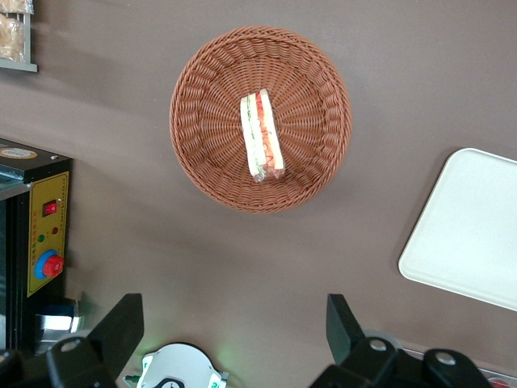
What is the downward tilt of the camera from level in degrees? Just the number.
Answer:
72
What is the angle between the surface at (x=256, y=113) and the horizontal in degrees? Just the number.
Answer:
46
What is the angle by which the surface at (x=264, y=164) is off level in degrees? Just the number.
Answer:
31
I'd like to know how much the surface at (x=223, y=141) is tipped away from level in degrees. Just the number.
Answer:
2
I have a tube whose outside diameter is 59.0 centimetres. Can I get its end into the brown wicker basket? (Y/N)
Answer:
N
